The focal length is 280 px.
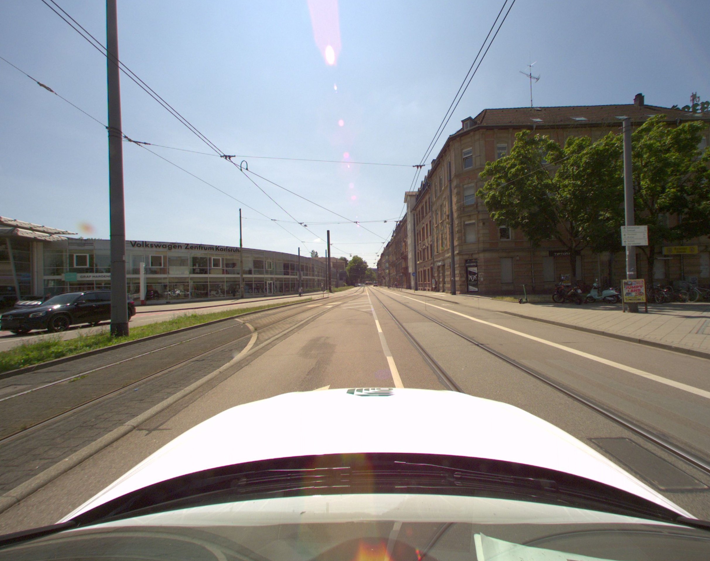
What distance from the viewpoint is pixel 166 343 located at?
26.4 feet

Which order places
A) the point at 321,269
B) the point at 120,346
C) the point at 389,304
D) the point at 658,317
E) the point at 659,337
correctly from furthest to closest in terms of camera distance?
the point at 321,269, the point at 389,304, the point at 658,317, the point at 120,346, the point at 659,337

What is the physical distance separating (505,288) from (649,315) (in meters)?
16.7

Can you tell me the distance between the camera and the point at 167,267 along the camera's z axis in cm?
3500

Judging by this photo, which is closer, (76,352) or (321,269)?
(76,352)

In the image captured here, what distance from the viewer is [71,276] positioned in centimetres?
3129

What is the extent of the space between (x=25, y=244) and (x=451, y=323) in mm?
43067

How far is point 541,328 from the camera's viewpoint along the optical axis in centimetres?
870

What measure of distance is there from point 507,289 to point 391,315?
17545 millimetres

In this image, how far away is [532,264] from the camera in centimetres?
2561

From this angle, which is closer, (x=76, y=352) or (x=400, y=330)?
(x=76, y=352)

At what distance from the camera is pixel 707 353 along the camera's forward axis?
514cm

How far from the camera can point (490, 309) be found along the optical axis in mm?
14291

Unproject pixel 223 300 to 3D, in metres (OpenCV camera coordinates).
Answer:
(-17.31, 2.55, 38.49)

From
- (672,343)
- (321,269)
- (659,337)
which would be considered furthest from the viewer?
(321,269)

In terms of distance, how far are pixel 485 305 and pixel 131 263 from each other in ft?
126

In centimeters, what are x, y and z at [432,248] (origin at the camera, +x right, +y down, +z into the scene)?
(1058, -423, 3796)

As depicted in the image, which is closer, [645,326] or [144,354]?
[144,354]

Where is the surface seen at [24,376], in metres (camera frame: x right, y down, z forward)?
(-5.93, 1.70, 5.37)

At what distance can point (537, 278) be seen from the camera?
2555 cm

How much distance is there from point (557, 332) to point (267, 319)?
36.6 ft

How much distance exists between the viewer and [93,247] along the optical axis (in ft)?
105

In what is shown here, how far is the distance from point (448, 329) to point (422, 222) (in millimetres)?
38224
